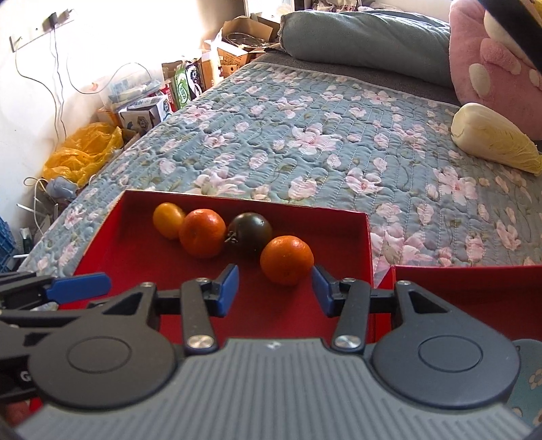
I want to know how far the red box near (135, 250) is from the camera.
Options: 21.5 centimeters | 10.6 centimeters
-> 21.5 centimeters
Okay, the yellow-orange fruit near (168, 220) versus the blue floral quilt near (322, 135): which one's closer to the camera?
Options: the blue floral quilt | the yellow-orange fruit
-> the yellow-orange fruit
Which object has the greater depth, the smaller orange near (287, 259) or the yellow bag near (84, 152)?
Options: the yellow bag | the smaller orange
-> the yellow bag
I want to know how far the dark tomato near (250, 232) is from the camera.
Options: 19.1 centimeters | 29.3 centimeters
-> 19.1 centimeters
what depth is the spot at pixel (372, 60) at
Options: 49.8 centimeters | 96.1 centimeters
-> 49.8 centimeters
